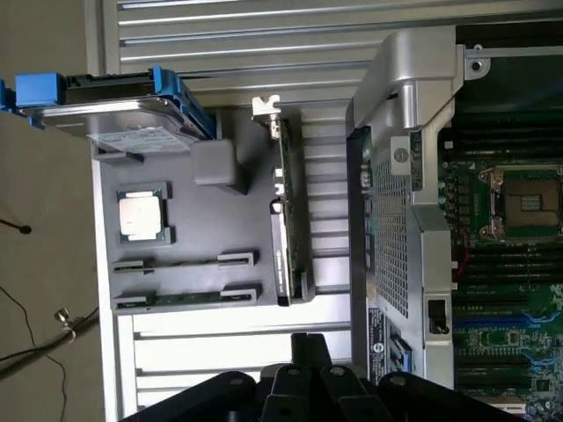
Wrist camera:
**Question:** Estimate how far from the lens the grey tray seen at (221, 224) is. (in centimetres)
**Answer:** The camera sees the grey tray seen at (221, 224) at a depth of 36.4 centimetres.

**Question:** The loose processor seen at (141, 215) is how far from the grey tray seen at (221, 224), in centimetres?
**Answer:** The segment joining the grey tray seen at (221, 224) and the loose processor seen at (141, 215) has a length of 8.1 centimetres.

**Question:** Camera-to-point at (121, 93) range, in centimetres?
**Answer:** The camera is separated from the point at (121, 93) by 21.7 centimetres.

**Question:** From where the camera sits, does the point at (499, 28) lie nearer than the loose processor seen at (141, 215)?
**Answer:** yes

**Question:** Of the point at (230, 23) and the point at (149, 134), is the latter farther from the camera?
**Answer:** no

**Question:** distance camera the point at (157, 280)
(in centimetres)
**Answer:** The z-distance from the camera to the point at (157, 280) is 36.5 centimetres.

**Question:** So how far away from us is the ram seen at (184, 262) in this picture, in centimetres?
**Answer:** Seen from the camera, the ram seen at (184, 262) lies at a depth of 36.3 centimetres.

